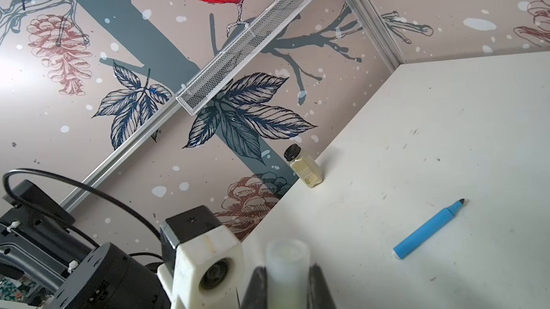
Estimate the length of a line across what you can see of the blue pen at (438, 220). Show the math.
Physical size ~ 11.9 cm
Opposite edges: (397, 254), (464, 200)
Size in pixels = sqrt((464 - 397)**2 + (254 - 200)**2) = 86 px
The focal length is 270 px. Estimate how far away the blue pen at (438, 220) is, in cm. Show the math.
Distance from the camera = focal length * physical size / size in pixels = 270 * 11.9 / 86 = 37.4 cm
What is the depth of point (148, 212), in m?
0.692
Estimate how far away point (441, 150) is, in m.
0.468
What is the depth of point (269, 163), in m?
0.776
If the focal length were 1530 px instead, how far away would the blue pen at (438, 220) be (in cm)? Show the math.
Distance from the camera = focal length * physical size / size in pixels = 1530 * 11.9 / 86 = 211.7 cm
